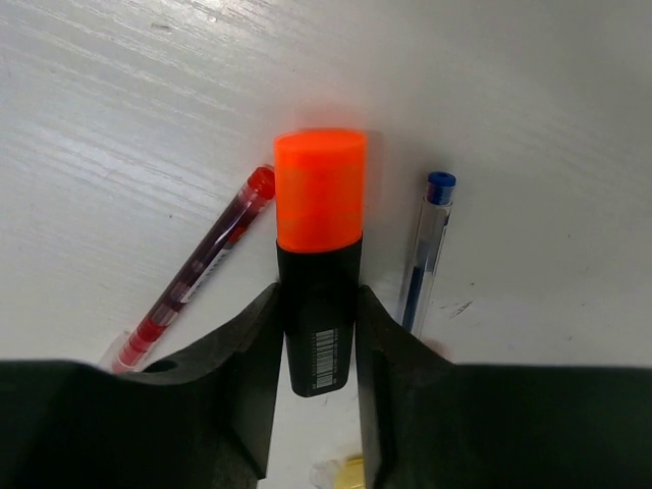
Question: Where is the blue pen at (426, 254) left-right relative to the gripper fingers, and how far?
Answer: 3.6 cm right

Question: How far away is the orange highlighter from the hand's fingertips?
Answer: 5.3 cm

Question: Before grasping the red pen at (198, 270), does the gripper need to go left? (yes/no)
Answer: yes

